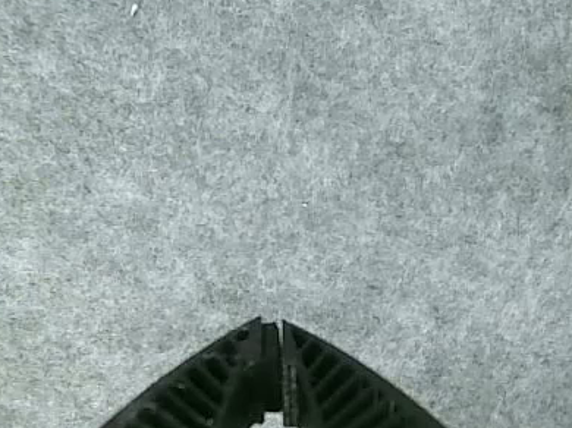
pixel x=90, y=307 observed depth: 24.2 cm
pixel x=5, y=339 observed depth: 24.9 cm
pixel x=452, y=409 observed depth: 23.8 cm
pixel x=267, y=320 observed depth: 23.6 cm
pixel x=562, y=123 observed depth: 20.9 cm
